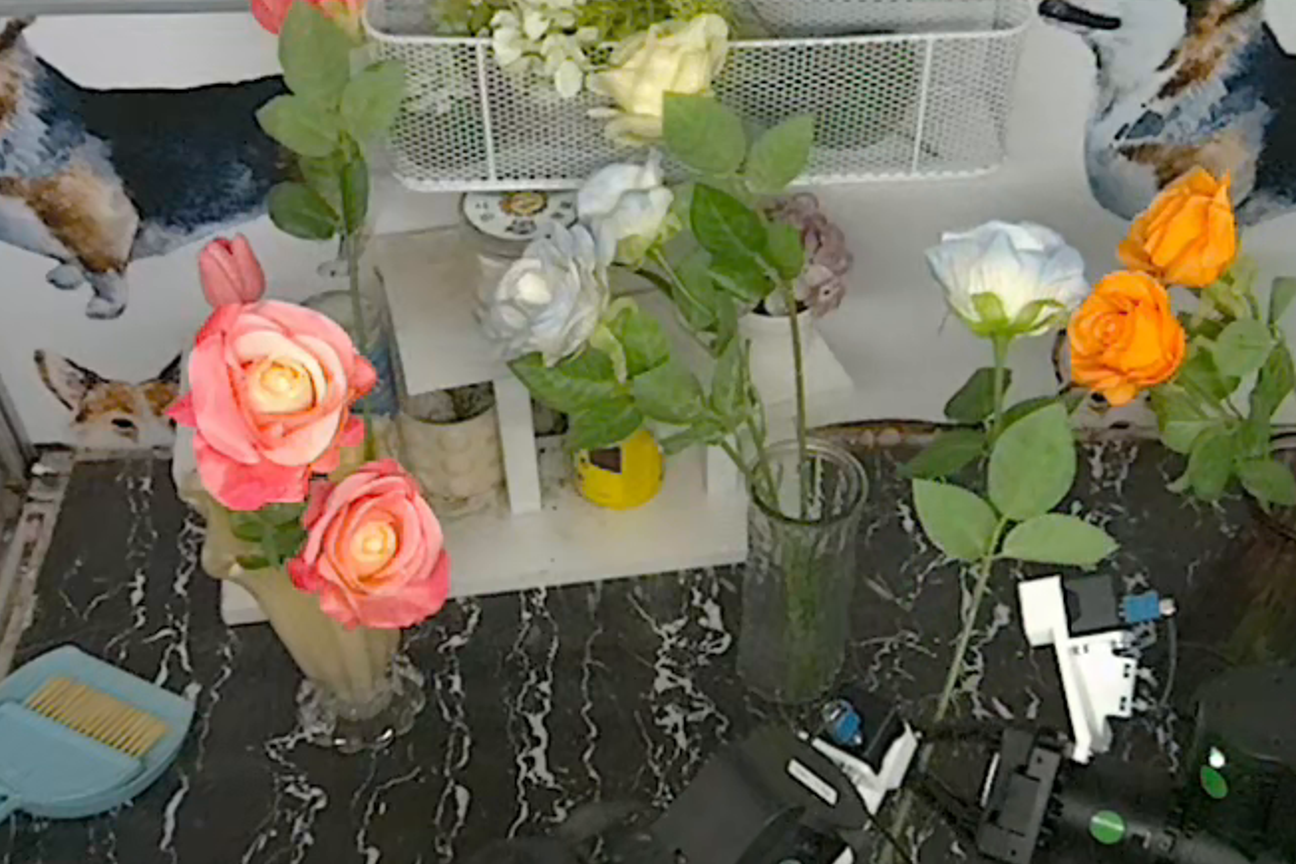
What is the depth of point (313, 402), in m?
0.625
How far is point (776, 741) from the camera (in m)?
0.588
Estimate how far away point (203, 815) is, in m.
1.024
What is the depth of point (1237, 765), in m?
0.618
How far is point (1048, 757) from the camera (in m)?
0.683
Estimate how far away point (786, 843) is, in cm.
56.2
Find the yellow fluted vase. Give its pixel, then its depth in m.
(356, 696), 1.040 m
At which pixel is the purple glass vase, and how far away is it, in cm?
(1289, 549), 91.8 cm
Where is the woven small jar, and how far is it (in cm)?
(452, 437), 113.6 cm
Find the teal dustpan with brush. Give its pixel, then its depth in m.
(64, 733), 1.046 m
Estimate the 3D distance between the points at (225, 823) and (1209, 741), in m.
0.665
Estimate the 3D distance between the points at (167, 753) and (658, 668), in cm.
35.5
